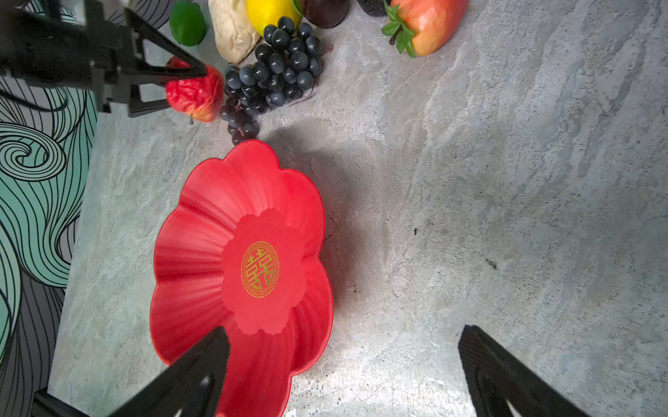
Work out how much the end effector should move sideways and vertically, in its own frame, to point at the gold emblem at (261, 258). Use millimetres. left 95 and down 87
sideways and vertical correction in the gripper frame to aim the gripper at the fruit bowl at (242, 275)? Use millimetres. left 121 and down 110
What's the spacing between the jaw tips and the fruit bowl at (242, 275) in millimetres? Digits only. 227
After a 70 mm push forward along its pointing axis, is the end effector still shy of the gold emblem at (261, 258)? Yes.
